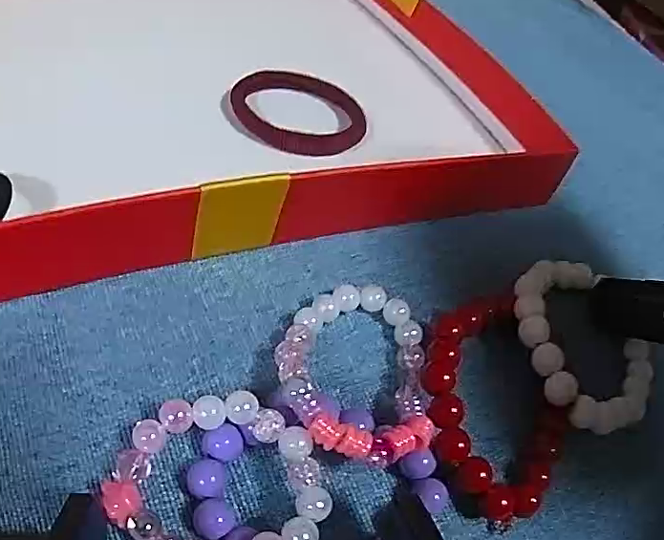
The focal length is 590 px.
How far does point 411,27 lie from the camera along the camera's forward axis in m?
0.29

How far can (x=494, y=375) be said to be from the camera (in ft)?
0.55

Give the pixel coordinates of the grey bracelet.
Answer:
[556, 384]

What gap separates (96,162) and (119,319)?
0.06 meters

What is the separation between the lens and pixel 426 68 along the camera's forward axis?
11.00 inches

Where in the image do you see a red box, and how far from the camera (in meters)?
[241, 217], 0.162 meters

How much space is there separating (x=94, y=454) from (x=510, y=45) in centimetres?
33.8

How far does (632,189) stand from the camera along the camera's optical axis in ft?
0.87

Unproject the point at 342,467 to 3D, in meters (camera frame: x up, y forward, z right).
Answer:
(-0.048, 0.138, 0.003)

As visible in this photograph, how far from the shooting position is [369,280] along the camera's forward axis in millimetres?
180

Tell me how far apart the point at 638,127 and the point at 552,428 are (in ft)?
0.82

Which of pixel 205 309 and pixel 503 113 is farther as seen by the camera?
pixel 503 113

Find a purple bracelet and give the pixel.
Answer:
[212, 475]

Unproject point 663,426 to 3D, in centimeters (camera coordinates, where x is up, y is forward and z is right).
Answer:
(-4.8, 17.3, 11.5)

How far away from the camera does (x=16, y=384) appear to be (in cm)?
13.1

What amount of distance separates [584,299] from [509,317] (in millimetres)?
40

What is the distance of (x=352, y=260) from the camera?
0.18m

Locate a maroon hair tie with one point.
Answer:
(298,114)

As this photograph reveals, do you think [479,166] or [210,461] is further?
[479,166]

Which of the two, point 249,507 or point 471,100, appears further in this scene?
point 471,100

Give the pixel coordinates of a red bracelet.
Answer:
(451, 427)

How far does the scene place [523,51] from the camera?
34.6cm
